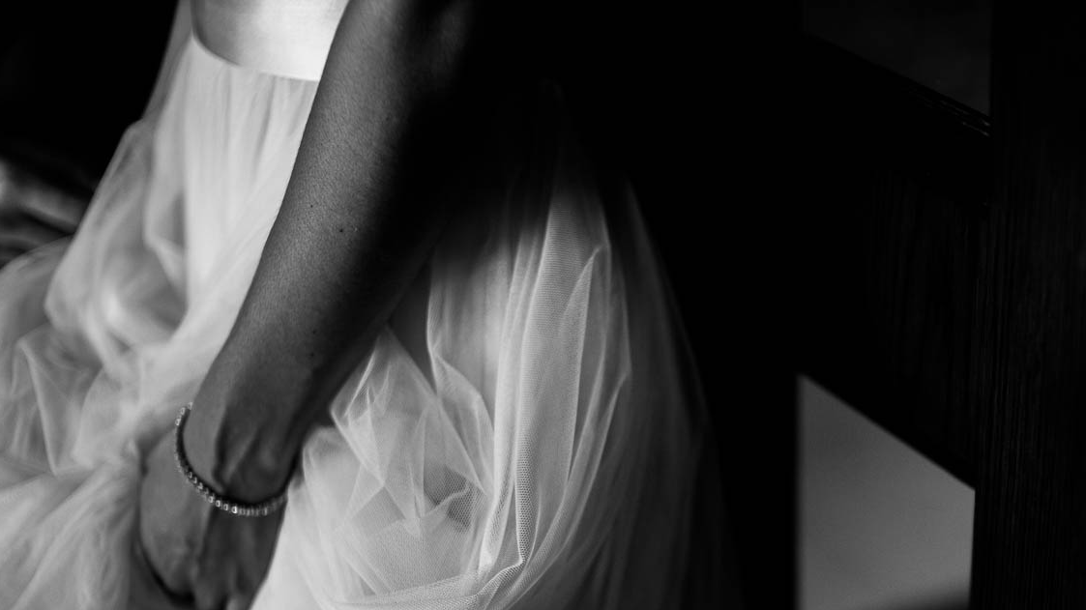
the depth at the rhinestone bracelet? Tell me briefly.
It's roughly 1.002 metres from the lens.
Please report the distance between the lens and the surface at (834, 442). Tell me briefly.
The depth is 1.454 metres.
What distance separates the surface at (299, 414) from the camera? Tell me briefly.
Looks like 0.983 metres.
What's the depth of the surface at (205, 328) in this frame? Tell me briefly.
Its depth is about 1.033 metres.
